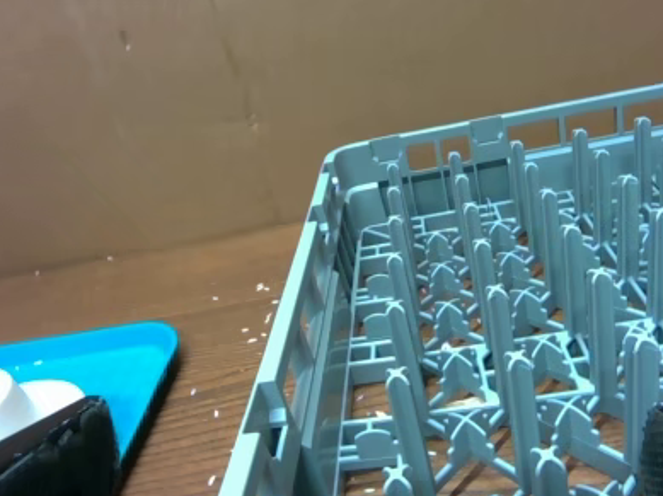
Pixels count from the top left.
> How far ahead along the tool axis is the teal tray at pixel x=115, y=358 from the TCP?
Options: 0.30m | 0.62m | 0.43m
0.30m
> How far sideways must you move the gripper to be aligned with the teal tray at pixel x=115, y=358?
Options: right: 0.22m | left: 0.22m
left: 0.22m
